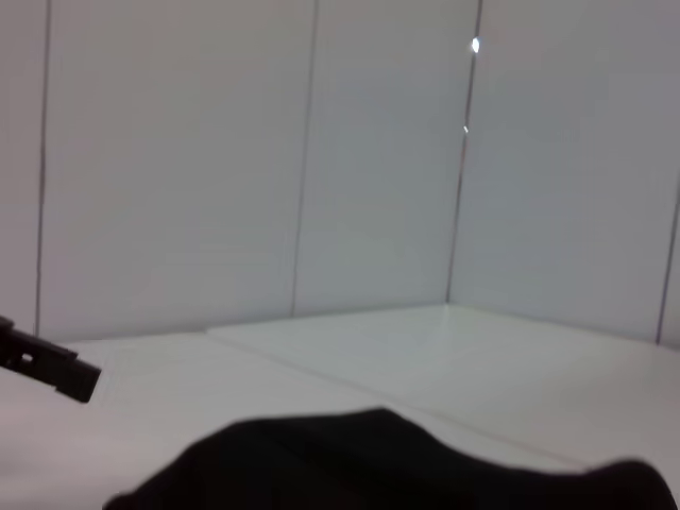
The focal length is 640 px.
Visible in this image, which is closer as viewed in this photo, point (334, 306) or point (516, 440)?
point (516, 440)

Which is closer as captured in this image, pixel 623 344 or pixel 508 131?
pixel 623 344

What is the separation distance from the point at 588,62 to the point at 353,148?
0.421 meters

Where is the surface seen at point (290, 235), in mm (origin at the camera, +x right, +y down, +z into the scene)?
(-86, -34, 992)

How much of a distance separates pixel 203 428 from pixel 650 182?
32.51 inches

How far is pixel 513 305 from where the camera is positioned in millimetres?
1193

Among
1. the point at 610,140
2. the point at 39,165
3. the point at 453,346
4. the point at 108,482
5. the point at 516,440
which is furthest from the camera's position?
the point at 610,140

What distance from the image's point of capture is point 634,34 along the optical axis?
1.034 m

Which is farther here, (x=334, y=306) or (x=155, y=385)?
(x=334, y=306)

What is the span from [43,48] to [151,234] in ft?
0.806

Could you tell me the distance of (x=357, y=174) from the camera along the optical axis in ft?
3.510

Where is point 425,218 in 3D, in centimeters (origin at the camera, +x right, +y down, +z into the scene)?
(14.9, -7.4, 120.9)

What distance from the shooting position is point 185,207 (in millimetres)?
857

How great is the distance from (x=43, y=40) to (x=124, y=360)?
0.358m

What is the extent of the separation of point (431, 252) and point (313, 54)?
455mm

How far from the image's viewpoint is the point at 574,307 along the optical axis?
3.663 ft

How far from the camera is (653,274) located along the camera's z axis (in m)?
1.027

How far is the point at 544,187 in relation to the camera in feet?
3.762

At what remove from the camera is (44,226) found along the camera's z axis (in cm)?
73.5

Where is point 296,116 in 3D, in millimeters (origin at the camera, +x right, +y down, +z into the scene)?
(-74, -210, 960)

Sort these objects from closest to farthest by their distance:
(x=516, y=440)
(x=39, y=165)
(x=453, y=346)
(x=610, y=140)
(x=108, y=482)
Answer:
(x=108, y=482) → (x=516, y=440) → (x=39, y=165) → (x=453, y=346) → (x=610, y=140)

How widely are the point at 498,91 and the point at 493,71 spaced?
40 millimetres

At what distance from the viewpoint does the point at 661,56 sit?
39.64 inches
